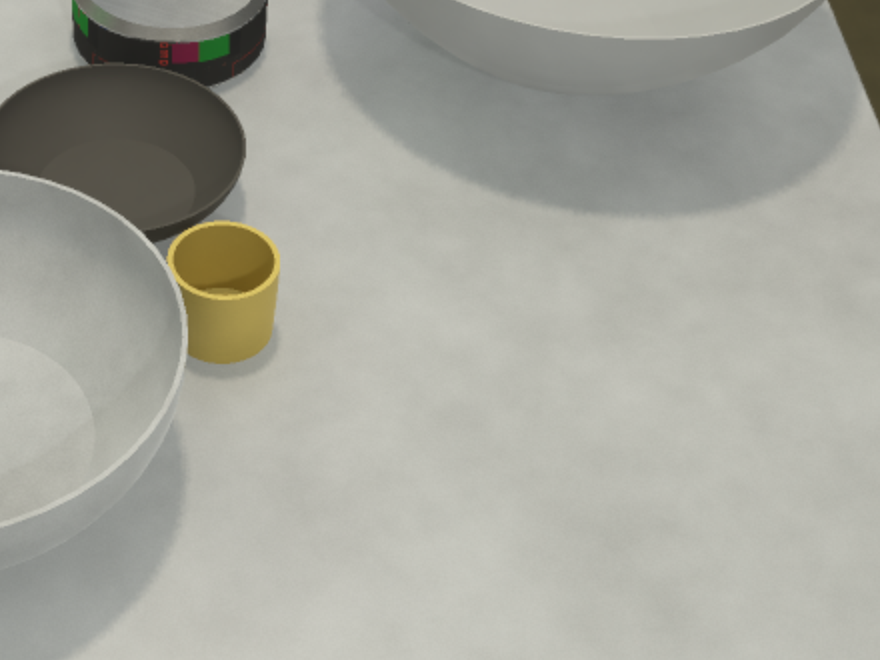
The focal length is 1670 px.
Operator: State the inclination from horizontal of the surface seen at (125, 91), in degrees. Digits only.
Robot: 56
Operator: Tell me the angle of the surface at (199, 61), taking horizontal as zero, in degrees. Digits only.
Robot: 90
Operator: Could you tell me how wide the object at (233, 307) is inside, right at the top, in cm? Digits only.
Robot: 3.6
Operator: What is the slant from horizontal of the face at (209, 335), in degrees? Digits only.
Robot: 88
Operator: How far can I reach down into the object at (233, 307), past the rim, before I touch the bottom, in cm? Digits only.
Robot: 3.1
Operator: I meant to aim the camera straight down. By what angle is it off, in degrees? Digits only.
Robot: 44
